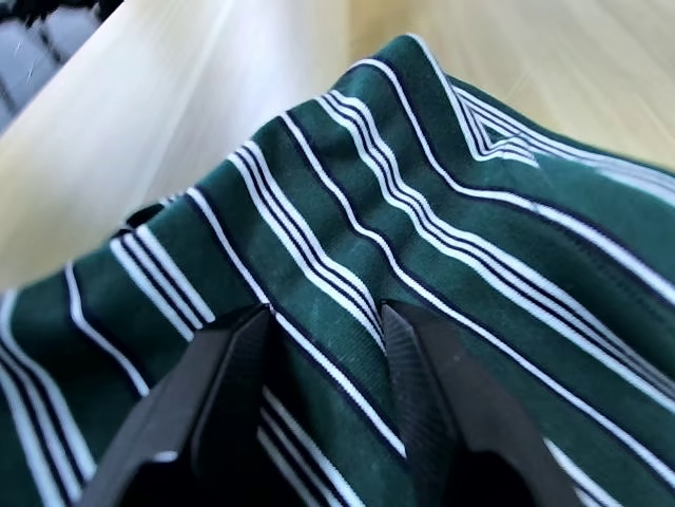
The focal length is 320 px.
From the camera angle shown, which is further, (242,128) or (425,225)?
(242,128)

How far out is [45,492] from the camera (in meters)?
0.077

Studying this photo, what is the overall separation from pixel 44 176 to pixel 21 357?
0.120 metres

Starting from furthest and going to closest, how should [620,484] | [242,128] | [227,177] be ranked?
[242,128]
[227,177]
[620,484]

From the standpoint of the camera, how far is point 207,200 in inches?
4.06

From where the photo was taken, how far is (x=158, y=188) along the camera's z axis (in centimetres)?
13.6

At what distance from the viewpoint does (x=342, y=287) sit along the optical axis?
102mm

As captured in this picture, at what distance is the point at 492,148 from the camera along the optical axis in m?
0.124

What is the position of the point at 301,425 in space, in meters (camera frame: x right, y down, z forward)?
(-0.010, 0.042, 0.089)

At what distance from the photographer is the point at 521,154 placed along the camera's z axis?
116 millimetres

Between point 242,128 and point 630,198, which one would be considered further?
point 242,128

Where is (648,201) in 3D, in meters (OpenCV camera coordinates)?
(0.085, -0.020, 0.087)

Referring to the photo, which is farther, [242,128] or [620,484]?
[242,128]

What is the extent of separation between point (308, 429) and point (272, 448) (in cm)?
1.1

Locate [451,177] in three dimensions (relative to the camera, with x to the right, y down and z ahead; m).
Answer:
(0.044, -0.036, 0.122)

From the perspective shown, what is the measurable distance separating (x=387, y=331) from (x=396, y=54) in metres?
0.112

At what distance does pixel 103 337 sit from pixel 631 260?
0.142m

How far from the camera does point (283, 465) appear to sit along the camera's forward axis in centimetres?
8.5

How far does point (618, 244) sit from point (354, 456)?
90mm

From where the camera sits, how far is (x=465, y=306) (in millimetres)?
100

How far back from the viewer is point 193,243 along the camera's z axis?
0.099 meters

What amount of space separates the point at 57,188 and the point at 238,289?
122mm

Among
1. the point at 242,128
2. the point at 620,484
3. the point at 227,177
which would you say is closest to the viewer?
the point at 620,484
